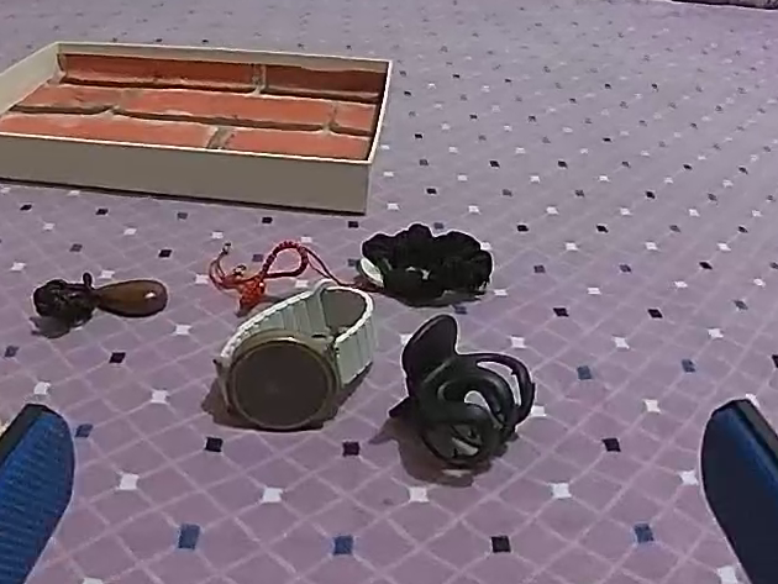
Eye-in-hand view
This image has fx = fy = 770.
Q: If the arm picks up objects in order from the right of the image to the left, which does it grab first, the white-strapped watch or the black scrunchie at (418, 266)?
A: the black scrunchie
Q: After mirroring the image left-to-right, would the white-strapped watch sit to the left or right of the black scrunchie?
A: right
Q: In standard image coordinates, where y grows downward, which of the black scrunchie or the white-strapped watch has the larger y value?
A: the white-strapped watch
